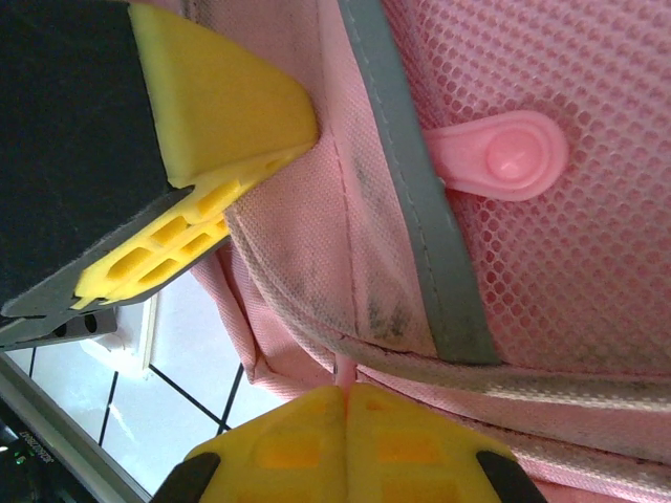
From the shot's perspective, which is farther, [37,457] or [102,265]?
[37,457]

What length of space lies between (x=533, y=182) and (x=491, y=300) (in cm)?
2.3

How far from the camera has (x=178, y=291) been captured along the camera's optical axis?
0.869ft

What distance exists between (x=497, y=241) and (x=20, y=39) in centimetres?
9.1

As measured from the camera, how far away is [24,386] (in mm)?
375

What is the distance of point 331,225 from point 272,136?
0.023 m

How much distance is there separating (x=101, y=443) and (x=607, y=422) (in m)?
0.367

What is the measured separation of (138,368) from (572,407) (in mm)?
272

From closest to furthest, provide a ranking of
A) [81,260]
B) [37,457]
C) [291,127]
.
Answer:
[81,260] < [291,127] < [37,457]

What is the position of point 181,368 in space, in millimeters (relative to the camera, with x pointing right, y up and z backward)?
(-102, -75, -273)

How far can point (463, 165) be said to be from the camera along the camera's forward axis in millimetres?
76

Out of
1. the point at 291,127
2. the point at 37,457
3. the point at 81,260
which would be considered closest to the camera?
the point at 81,260

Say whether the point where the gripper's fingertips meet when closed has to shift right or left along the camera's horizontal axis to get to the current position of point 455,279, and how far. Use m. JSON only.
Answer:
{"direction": "right", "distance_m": 0.021}

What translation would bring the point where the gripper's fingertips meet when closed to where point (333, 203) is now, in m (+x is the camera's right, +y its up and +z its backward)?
(-0.002, 0.046, -0.001)

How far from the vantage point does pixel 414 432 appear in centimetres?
7.1

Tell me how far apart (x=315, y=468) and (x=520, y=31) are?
0.078m

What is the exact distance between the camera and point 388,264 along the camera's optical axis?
0.087 m

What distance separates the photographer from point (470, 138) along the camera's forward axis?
0.074 metres

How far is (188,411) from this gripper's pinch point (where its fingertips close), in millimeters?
221

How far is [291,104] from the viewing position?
0.306ft

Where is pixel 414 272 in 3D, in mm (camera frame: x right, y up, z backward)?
(16, -3, -84)

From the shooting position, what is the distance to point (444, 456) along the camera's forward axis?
0.212ft

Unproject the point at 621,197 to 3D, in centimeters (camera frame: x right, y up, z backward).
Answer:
(4.6, 0.9, -6.6)

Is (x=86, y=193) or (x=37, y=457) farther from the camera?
(x=37, y=457)

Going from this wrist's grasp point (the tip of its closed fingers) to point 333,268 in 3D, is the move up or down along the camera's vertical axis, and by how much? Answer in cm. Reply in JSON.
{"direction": "up", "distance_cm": 3.2}

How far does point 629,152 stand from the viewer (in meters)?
0.064
